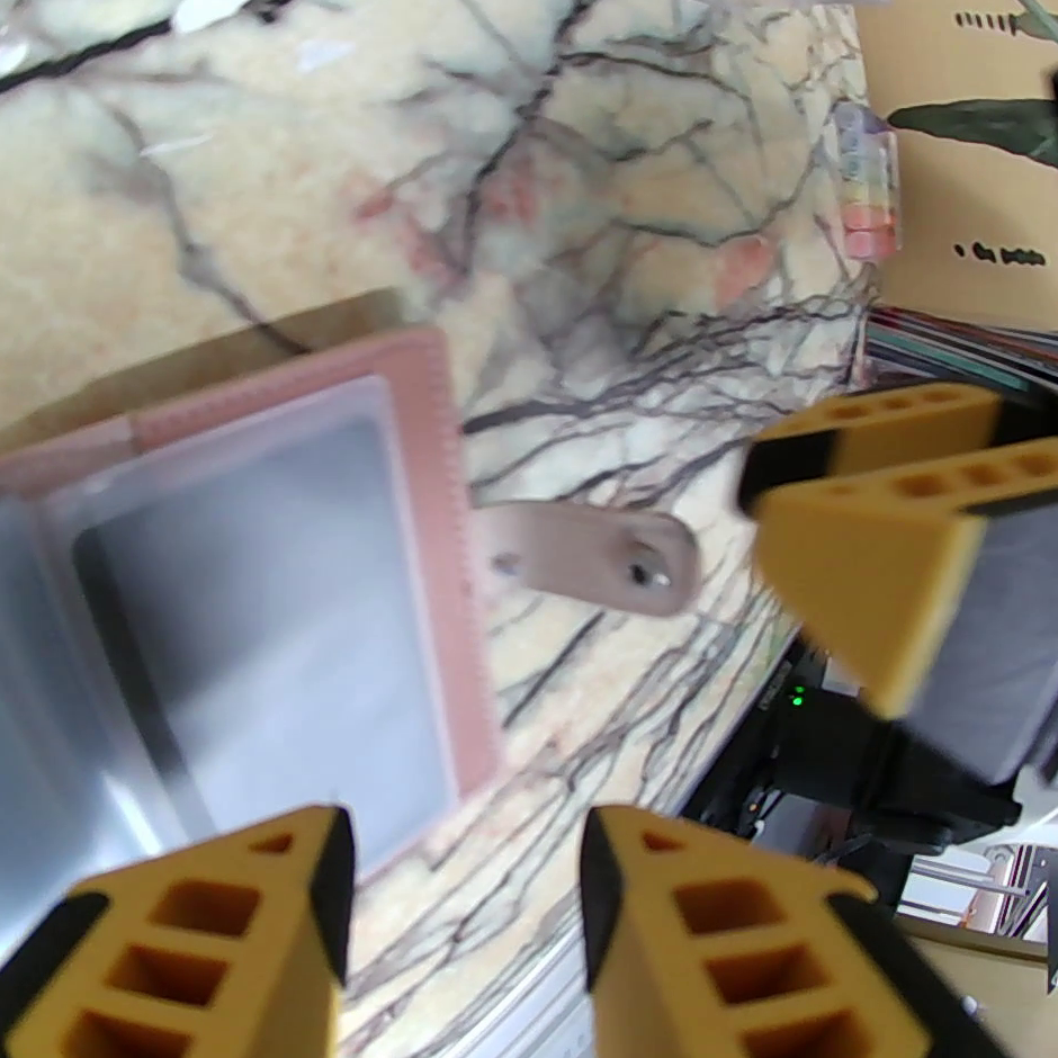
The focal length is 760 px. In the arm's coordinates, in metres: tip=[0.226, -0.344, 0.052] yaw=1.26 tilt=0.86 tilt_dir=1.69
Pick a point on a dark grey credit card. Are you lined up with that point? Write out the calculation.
Dark grey credit card: at (266, 630)
Spot straight below the gripper: (277, 726)
Error right in the image ≈ 0.000 m
Error up in the image ≈ 0.018 m
Image right, in the arm's axes = (cos(yaw), sin(yaw)) = (cos(1.26), sin(1.26)) = (0.306, 0.952)
Image up, in the arm's axes = (-sin(yaw), cos(yaw)) = (-0.952, 0.306)
Move = error right · image right + error up · image up = 0.000 · (0.306, 0.952) + 0.018 · (-0.952, 0.306) = (-0.017, 0.006) m
New position = tip + move = (0.226, -0.344) + (-0.017, 0.006) = (0.209, -0.338) m
Distance to move = √((-0.017)² + 0.006²) = 0.018 m
Lined up (within 0.02 m)? 0.018 < 0.02, so yes
